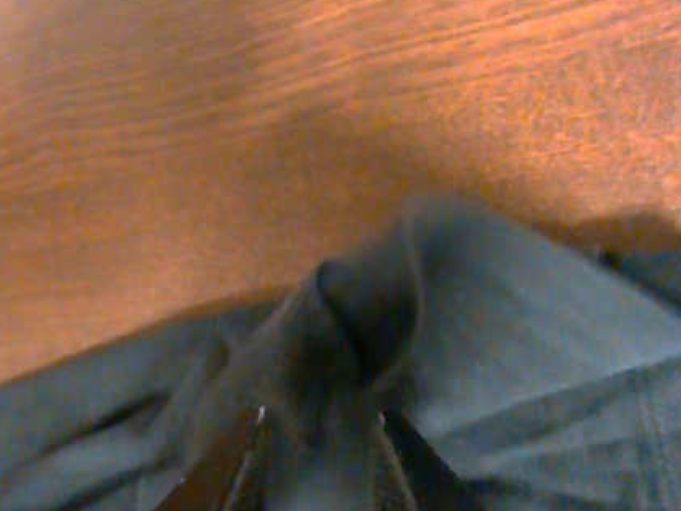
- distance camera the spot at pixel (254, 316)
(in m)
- Estimated at 0.197 metres.
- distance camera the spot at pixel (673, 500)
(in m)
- Estimated at 0.144 metres.
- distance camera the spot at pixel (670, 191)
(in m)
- Estimated at 0.149 metres.
